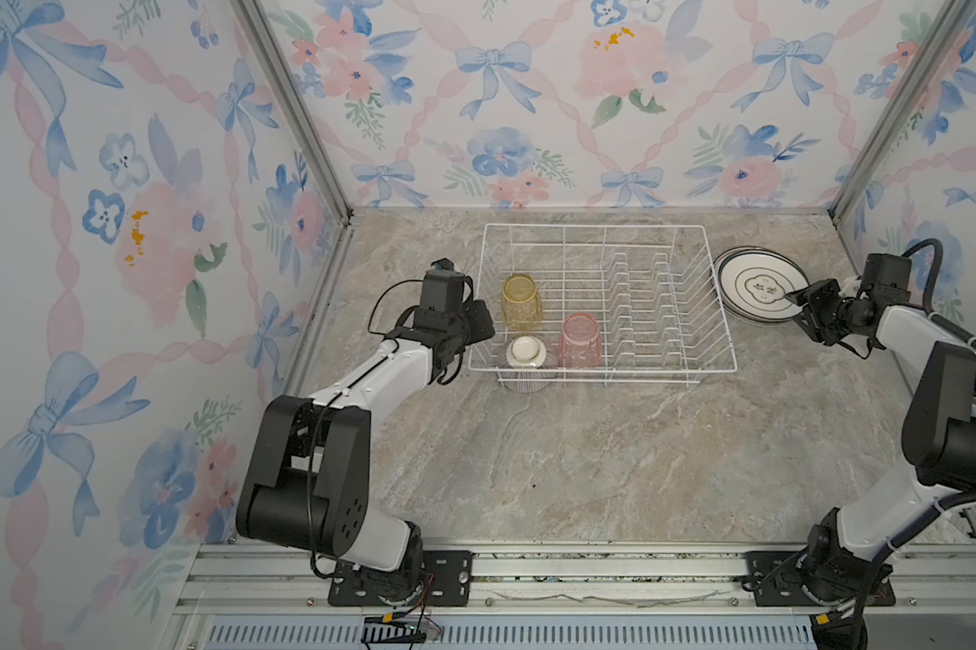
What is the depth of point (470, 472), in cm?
85.7
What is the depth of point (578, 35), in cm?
94.9
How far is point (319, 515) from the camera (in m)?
0.44
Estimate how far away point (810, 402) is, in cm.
93.5
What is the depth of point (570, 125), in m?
1.09
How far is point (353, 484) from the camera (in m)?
0.46
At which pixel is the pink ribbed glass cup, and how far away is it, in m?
(581, 343), 0.876 m
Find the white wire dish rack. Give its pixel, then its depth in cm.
(584, 304), 106.3 cm
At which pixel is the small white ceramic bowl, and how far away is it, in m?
(523, 351), 0.909 m
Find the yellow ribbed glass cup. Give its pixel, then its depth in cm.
(522, 308), 94.6 cm
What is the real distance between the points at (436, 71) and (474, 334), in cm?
51.8
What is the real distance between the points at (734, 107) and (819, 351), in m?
0.51
